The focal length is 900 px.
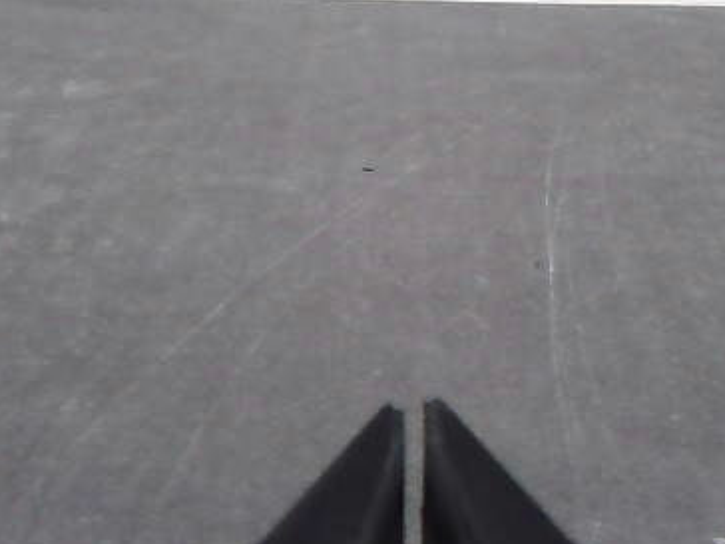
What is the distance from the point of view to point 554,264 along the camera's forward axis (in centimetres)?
38.8

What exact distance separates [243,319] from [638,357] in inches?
5.93

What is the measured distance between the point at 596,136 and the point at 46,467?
1.112 ft

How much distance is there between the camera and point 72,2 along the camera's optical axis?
0.67 m

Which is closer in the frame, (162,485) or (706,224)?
(162,485)

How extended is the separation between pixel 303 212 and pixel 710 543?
228 mm

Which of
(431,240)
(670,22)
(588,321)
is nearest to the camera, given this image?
(588,321)

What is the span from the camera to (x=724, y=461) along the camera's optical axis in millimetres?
293

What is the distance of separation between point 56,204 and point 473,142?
21.4cm

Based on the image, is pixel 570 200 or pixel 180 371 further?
pixel 570 200

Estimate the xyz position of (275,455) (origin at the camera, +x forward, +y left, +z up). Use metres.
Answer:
(0.293, 0.027, -0.058)

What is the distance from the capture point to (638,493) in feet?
0.92

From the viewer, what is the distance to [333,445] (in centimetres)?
29.7

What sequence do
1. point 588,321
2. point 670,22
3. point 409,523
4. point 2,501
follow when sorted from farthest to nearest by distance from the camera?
1. point 670,22
2. point 588,321
3. point 2,501
4. point 409,523

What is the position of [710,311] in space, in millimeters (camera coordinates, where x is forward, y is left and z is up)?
(362, -141, -16)

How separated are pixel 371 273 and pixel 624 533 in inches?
6.05

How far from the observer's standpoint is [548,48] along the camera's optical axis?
0.61m

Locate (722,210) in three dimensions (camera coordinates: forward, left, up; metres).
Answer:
(0.431, -0.175, 0.030)

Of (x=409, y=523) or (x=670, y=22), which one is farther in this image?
(x=670, y=22)

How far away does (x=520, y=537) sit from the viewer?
0.289ft

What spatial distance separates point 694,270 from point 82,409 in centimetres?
25.3

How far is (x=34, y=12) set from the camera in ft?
2.10

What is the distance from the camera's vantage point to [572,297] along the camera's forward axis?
367 millimetres
